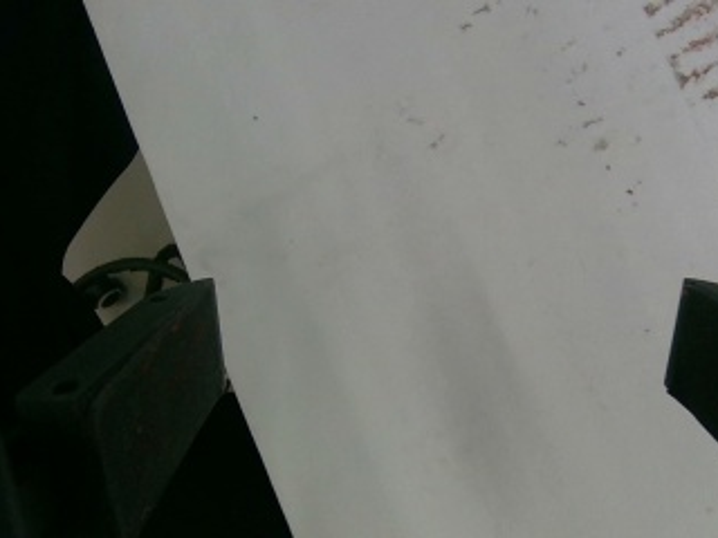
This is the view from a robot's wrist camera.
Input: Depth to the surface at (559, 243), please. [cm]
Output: That's 19.7 centimeters.
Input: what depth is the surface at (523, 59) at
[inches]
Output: Close to 7.9 inches.
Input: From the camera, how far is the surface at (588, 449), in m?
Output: 0.194 meters from the camera.
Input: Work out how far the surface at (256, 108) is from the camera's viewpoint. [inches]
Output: I'd say 8.6 inches.
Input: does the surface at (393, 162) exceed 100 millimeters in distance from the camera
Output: Yes
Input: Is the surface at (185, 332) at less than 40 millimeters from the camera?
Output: No
